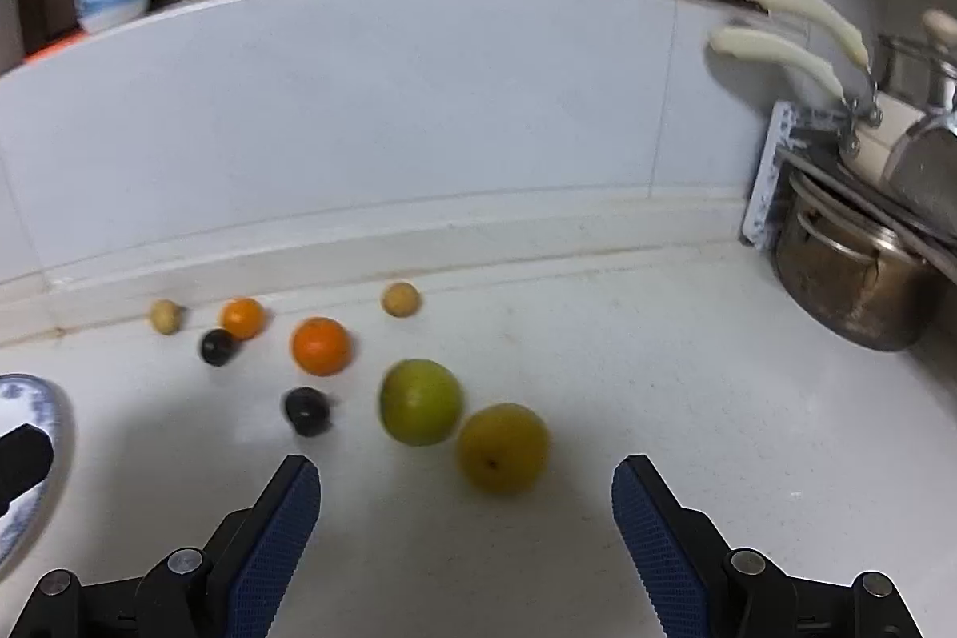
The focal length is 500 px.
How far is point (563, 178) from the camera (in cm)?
41.2
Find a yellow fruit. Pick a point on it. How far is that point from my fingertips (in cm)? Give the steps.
Where the fingertips would meet: at (469, 461), depth ≈ 12.9 cm
Yellow fruit: at (505, 442), depth ≈ 23.5 cm
Ahead = object depth − fingertip depth = 23.5 − 12.9 = 10.6 cm
Right of the fingertips ≈ 1.8 cm
Down from the fingertips ≈ 2.0 cm
Straight-line distance = √(ahead² + right² + down²) = √(10.6² + 1.8² + 2.0²) = 10.9 cm
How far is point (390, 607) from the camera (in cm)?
20.5
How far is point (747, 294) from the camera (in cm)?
40.7
